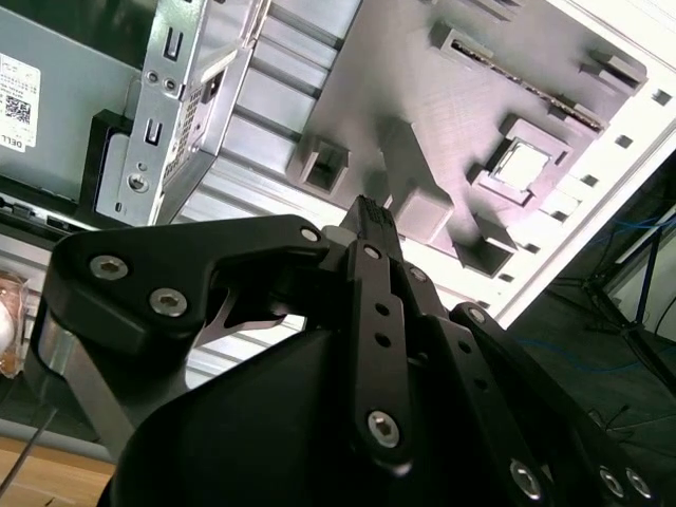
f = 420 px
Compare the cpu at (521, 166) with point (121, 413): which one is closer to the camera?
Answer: Point (121, 413).
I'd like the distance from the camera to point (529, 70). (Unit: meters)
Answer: 0.314 meters.
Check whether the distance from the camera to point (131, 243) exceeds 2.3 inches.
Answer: Yes.
